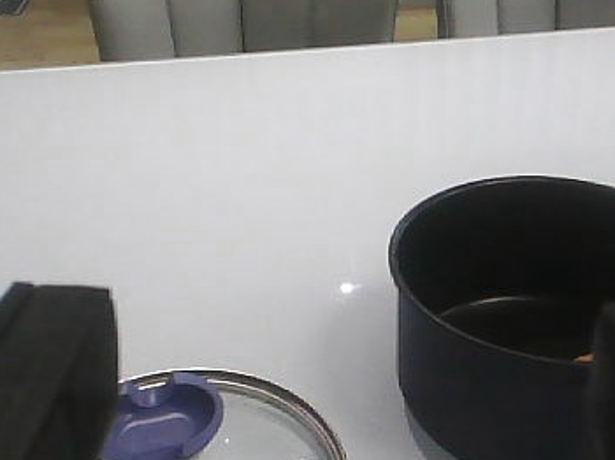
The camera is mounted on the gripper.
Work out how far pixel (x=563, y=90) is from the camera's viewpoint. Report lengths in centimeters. 83.5 cm
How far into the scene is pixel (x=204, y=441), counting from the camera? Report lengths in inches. 15.1 in
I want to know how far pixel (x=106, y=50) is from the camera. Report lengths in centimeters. 130.8 cm
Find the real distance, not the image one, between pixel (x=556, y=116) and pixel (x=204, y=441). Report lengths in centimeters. 52.3 cm
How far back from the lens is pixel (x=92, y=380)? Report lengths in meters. 0.102 m
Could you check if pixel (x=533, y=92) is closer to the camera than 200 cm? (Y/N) Y
